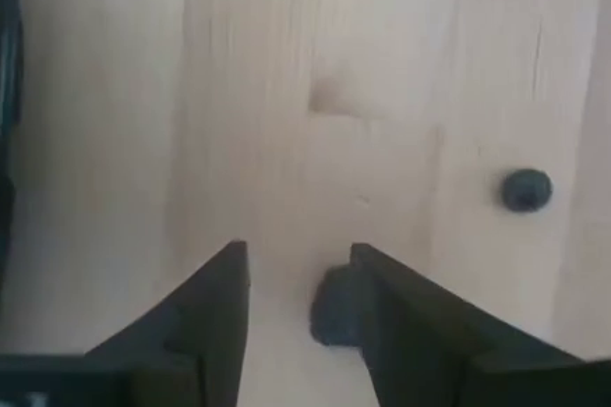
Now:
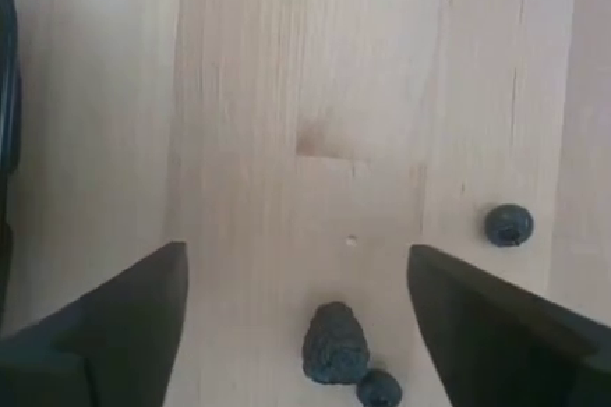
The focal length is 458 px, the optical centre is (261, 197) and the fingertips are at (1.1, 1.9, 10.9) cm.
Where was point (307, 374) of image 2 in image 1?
[315, 337]
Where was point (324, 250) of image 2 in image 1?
[334, 211]
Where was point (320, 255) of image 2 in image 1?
[330, 216]
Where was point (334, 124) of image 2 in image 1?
[348, 81]
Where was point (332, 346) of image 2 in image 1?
[340, 308]
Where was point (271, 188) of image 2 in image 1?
[282, 146]
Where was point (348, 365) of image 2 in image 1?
[355, 328]
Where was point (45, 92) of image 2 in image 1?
[49, 41]
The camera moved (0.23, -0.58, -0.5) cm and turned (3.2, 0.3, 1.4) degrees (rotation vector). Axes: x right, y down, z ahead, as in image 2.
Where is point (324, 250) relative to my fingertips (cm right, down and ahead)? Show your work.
Match in image 1: (334, 211)
Lens distortion: small
With the camera's turn undone = (334, 211) rotated by (-3.2, -0.3, -1.4) degrees = (332, 235)
Shift in y = 235 - 250 = -15 px
Pixels from centre = 235 - 197 = 38 px
Depth = (focal length * move down - pixels from centre * move ahead) / shift = (458 * (-0.58) - 38 * (-0.5)) / (-15) = (-265.64 - (-19)) / (-15) = -246.64 / (-15) = 16.4 cm
Right of the camera = (x - centre x) * depth / focal length = (324 - 261) * 16.4 / 458 = 2.3 cm
Down from the camera = (y - centre y) * depth / focal length = (250 - 197) * 16.4 / 458 = 1.9 cm
Offset = (right, down, depth) - fingertips = (2.3, 1.9, 16.4) - (1.1, 1.9, 10.9) = (1.2, 0.0, 5.5) cm
Between the fingers? no
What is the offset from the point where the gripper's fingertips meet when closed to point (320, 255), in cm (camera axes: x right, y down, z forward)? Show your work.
Match in image 1: (330, 216)
Lens distortion: small
With the camera's turn undone = (330, 216) rotated by (-3.2, -0.3, -1.4) degrees = (329, 240)
Shift in y = 240 - 255 = -15 px
Pixels from centre = 240 - 197 = 43 px
Depth = (focal length * move down - pixels from centre * move ahead) / shift = (458 * (-0.58) - 43 * (-0.5)) / (-15) = (-265.64 - (-21.5)) / (-15) = -244.14 / (-15) = 16.3 cm
Right of the camera = (x - centre x) * depth / focal length = (320 - 261) * 16.3 / 458 = 2.1 cm
Down from the camera = (y - centre y) * depth / focal length = (255 - 197) * 16.3 / 458 = 2.1 cm
Offset = (right, down, depth) - fingertips = (2.1, 2.1, 16.3) - (1.1, 1.9, 10.9) = (1.0, 0.2, 5.4) cm
Between the fingers? no
